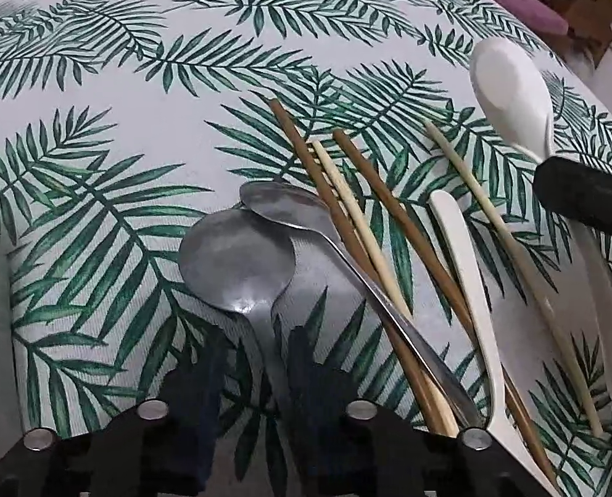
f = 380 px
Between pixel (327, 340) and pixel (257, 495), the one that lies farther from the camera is pixel (327, 340).
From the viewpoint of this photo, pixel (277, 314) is 13.7 centimeters away.
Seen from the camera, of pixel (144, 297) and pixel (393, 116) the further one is pixel (393, 116).
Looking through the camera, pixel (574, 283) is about 17.0 centimeters away.
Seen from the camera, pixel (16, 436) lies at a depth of 8.9 centimeters.
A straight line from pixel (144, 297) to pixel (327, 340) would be 7.0 centimeters long.
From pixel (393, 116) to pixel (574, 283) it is 14.0 centimeters.
